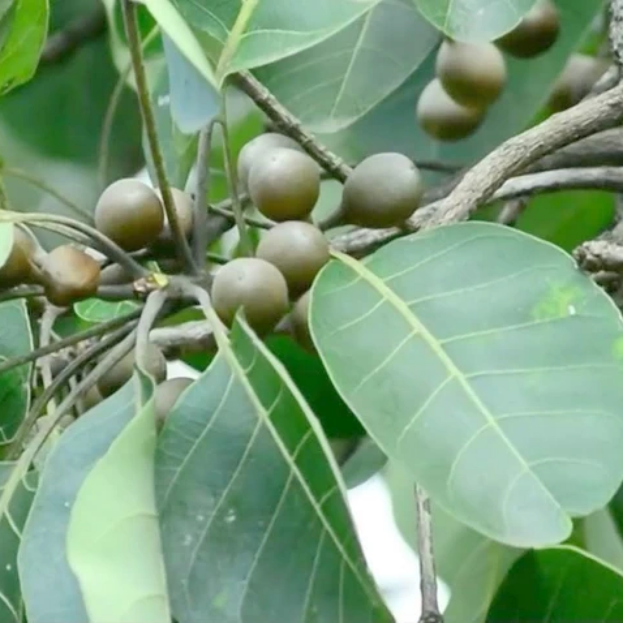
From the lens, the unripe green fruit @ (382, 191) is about 46.4 cm away.
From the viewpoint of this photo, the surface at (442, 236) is 43.1 cm away.
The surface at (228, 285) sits 42.6 cm from the camera.
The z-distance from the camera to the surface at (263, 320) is 42.9 cm.
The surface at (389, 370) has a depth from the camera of 40.6 cm.
